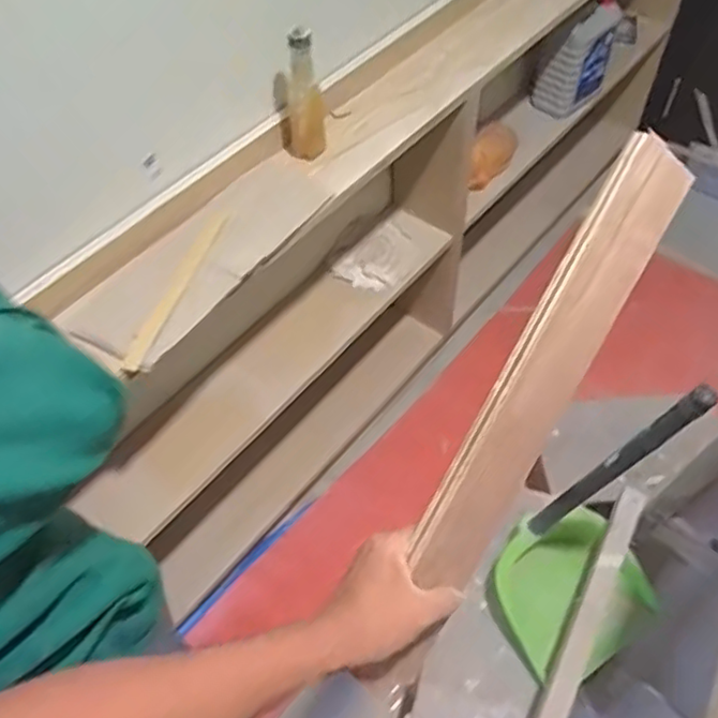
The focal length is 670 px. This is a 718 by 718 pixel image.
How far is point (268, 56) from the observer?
99.5cm

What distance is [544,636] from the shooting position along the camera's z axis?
1.210m

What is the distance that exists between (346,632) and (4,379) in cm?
27.5

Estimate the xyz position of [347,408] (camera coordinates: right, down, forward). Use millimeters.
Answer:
(-27, 119, 1615)

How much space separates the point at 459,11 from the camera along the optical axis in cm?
120.3

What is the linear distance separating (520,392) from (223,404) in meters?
0.804

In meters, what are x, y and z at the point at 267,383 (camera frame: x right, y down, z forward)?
(-0.168, 0.044, 1.234)

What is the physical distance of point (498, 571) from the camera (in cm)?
124.1

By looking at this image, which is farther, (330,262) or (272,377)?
(330,262)

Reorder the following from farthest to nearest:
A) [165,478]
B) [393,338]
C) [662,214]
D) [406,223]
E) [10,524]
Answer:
[393,338] > [406,223] > [165,478] > [662,214] > [10,524]

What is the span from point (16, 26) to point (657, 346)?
1.553 meters

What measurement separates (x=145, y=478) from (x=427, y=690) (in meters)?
0.631

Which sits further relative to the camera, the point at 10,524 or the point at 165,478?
the point at 165,478

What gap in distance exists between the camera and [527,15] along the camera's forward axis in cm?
122.7

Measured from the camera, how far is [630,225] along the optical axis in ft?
1.627

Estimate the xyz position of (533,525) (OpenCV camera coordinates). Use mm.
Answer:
(320, 307, 1241)

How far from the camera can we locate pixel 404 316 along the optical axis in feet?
5.718

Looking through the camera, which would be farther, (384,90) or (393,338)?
(393,338)

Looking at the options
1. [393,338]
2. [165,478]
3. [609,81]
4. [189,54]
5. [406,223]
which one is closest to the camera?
[189,54]

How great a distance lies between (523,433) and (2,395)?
355mm

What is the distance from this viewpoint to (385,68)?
45.23 inches

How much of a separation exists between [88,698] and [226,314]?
0.956 meters

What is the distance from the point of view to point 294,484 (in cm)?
155.4
